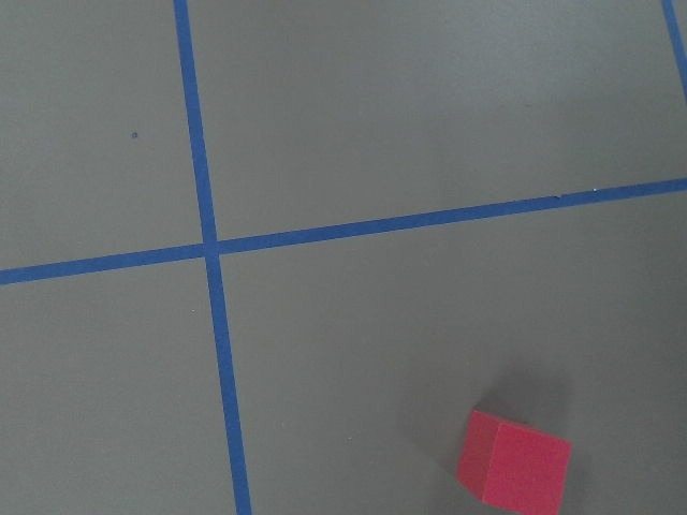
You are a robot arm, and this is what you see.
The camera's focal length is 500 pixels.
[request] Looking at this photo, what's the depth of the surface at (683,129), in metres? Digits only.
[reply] 0.406
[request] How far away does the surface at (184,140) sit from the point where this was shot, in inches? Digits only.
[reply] 14.4
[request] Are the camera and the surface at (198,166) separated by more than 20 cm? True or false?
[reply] True.
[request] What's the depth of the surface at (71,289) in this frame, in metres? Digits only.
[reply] 0.348
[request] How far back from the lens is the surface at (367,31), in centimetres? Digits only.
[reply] 39.0
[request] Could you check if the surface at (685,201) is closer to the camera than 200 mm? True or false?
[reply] False.
